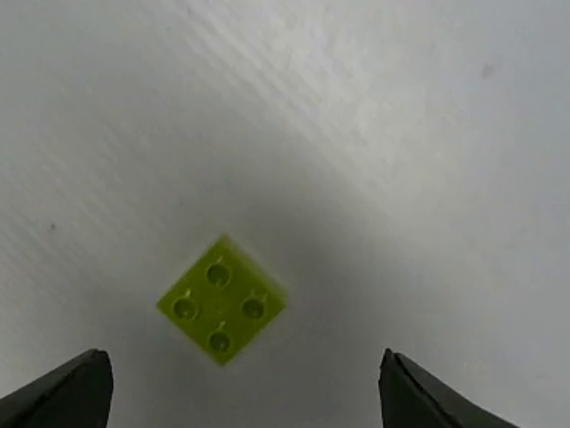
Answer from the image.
Prompt: What distance is the yellow-green lego seen at <224, 301> from the robot's fingertips, in inches? A rough figure will do. Reply in plain English.
Response: The distance from the fingertips to the yellow-green lego seen at <224, 301> is 2 inches.

